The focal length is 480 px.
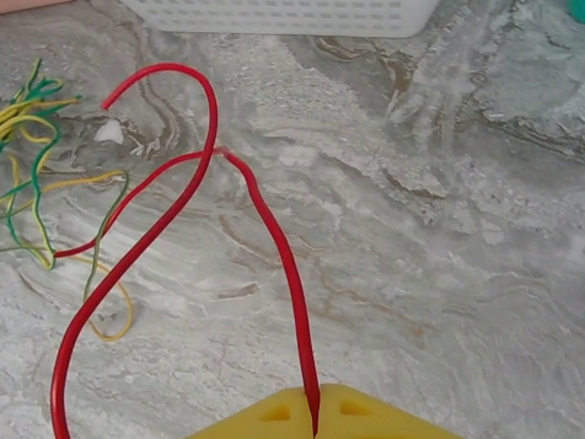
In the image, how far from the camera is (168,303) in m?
0.28

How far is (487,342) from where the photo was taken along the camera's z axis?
9.78 inches

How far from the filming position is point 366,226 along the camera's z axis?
0.922ft

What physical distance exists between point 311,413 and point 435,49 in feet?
0.95

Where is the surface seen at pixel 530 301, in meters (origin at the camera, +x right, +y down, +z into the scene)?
(0.128, 0.044, 0.251)

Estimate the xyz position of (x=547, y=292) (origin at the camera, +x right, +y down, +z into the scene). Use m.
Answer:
(0.137, 0.039, 0.252)

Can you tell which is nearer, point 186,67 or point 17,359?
point 17,359

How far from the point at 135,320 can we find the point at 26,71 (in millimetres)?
216

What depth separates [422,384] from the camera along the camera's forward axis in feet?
0.81

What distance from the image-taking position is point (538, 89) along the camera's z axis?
29.2 centimetres

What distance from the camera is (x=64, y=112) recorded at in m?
0.35

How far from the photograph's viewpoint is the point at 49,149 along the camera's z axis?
336mm

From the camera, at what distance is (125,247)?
302mm

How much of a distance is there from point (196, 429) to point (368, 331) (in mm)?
107

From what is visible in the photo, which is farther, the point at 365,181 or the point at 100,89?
the point at 100,89

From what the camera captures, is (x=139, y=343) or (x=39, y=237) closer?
(x=139, y=343)

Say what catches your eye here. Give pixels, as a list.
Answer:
- red cable (207, 154)

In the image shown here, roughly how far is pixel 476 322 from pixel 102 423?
0.701 ft
